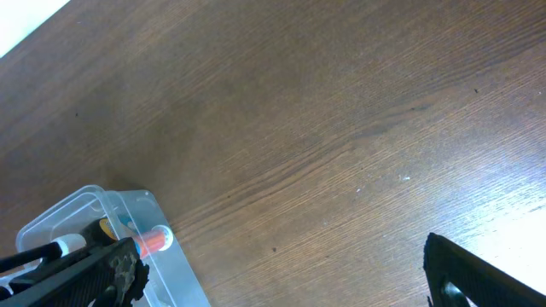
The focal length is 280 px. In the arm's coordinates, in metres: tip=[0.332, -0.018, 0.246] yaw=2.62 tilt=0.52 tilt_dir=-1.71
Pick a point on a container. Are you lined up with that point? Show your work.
Container: pixel (173, 289)
Spot straight below the gripper: (314, 190)
Gap right in the picture ≈ -0.162 m
Gap up in the picture ≈ -0.117 m
Picture right, in the arm's axes = (cos(yaw), sin(yaw)) = (cos(2.62), sin(2.62)) = (-0.867, 0.498)
Picture up, in the arm's axes = (-sin(yaw), cos(yaw)) = (-0.498, -0.867)
Move = gap right * picture right + gap up * picture up = -0.162 * (-0.867, 0.498) + (-0.117) * (-0.498, -0.867) = (0.199, 0.021) m
Target = tip + move = (0.332, -0.018) + (0.199, 0.021) = (0.531, 0.003) m
Length of the move = sqrt(0.199^2 + 0.021^2) = 0.200 m
Lined up (within 0.02 m)? 0.200 >= 0.02, so no
